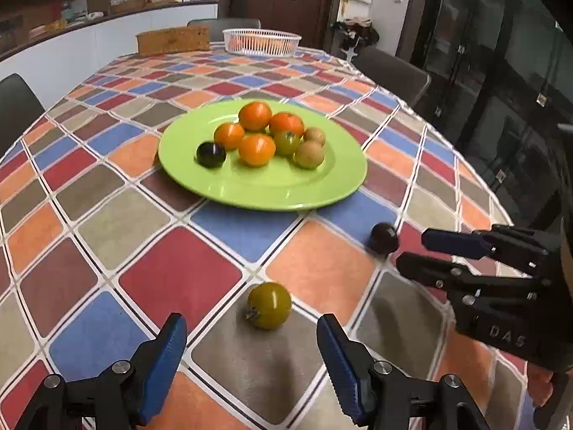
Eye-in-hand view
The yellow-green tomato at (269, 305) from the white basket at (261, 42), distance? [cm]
About 81.9 centimetres apart.
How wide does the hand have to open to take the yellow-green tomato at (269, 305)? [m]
It measures about 0.025 metres.
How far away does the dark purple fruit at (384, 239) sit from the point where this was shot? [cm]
The dark purple fruit at (384, 239) sits about 18.3 centimetres away.
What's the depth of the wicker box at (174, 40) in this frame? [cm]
The camera is 60.9 centimetres from the wicker box at (174, 40).
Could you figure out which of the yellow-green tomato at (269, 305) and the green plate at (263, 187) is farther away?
That would be the green plate.
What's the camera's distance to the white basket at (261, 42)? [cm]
Somewhere near 59.1 centimetres.
